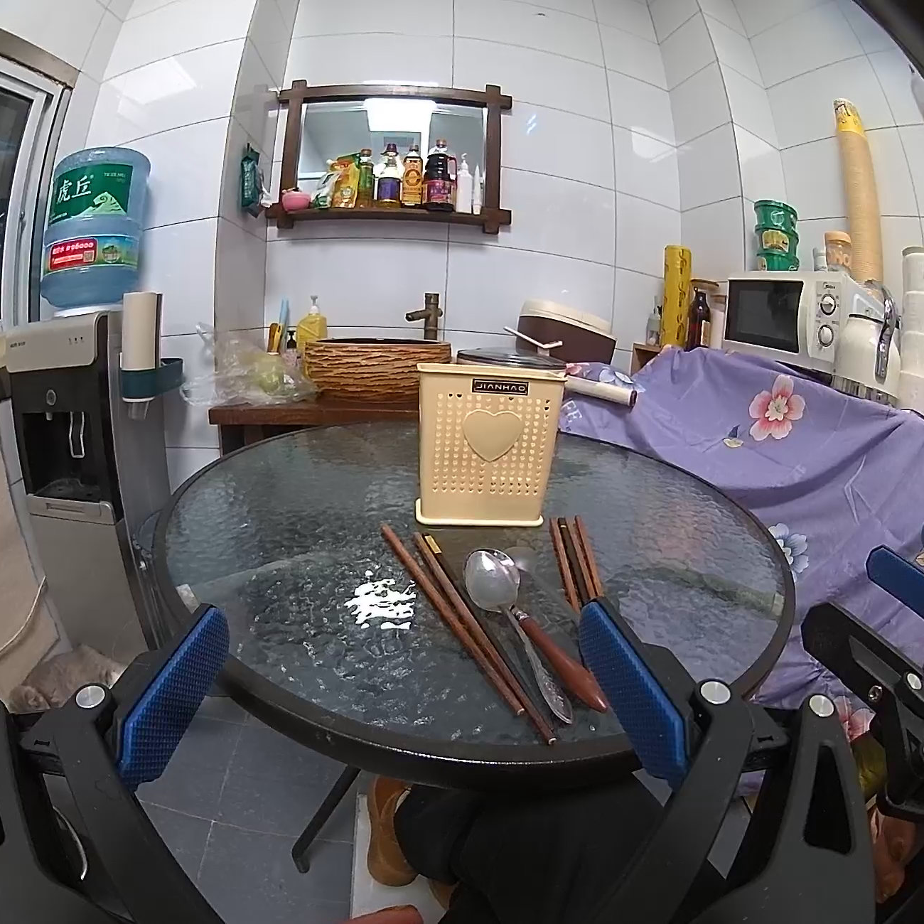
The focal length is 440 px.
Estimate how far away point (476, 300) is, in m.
1.334
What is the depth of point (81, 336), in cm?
67.4
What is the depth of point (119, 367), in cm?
77.2
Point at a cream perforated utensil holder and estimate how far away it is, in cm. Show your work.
Location: (489, 445)
Opposite edges: (419, 444), (554, 446)
Size in pixels = √((554 − 419)² + (446 − 444)²) = 135 px
True size ≈ 13.3 cm
Depth = focal length × true size / size in pixels = 440 × 13.3 / 135 = 43.3 cm
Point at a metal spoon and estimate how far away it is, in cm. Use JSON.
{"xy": [496, 583], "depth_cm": 31.2}
